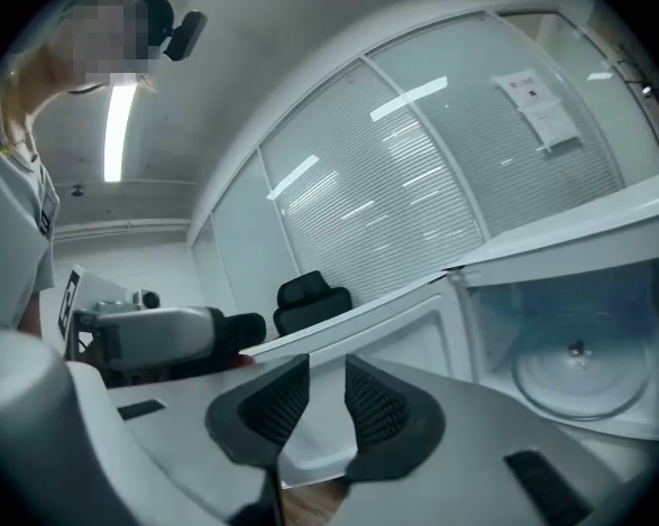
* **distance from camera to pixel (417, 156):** 0.70 m.
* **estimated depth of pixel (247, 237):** 1.42 m.
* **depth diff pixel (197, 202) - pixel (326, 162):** 1.05 m.
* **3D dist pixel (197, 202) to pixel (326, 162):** 2.17 m.
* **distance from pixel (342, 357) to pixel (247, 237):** 1.49 m.
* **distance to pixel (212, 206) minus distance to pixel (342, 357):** 1.56 m.
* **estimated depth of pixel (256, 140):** 1.26 m.
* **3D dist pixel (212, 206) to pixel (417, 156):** 2.09 m.
